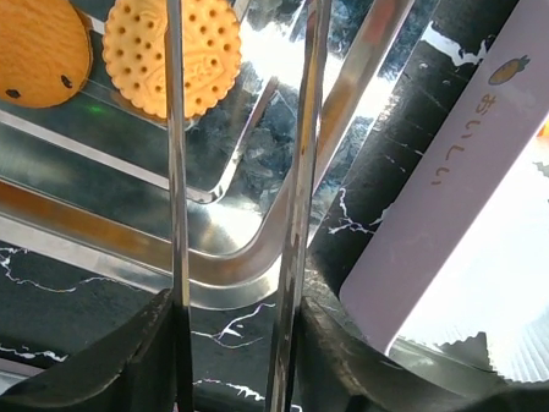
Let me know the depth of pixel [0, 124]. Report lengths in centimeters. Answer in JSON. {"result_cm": 17.3}
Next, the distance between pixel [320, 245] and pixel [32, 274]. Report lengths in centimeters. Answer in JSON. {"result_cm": 12.5}
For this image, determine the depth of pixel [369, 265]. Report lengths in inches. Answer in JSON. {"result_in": 8.4}
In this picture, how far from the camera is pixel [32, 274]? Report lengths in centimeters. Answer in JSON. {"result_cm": 19.2}
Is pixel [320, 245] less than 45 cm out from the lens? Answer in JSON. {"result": true}
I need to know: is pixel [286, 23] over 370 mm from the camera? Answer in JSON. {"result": false}
